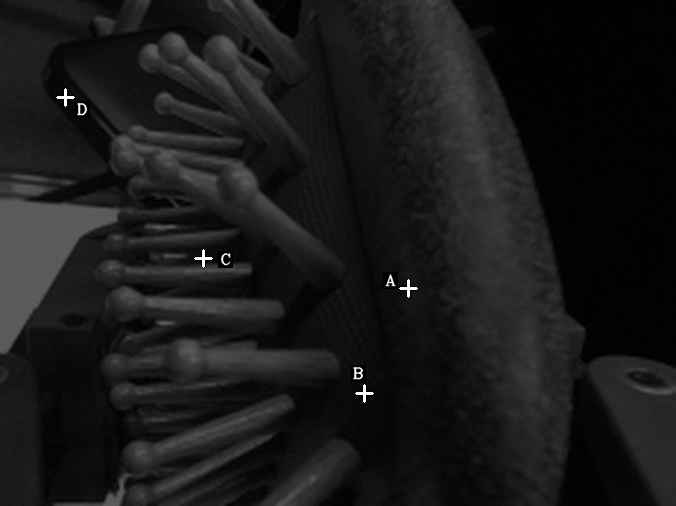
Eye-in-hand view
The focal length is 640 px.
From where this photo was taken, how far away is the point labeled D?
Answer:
About 85.7 cm
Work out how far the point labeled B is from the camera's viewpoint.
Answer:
About 6.8 cm
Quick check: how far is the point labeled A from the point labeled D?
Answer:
About 91.3 cm
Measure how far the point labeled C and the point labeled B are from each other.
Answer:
About 3.3 cm
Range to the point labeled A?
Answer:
About 6.3 cm
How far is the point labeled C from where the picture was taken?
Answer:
About 8.9 cm
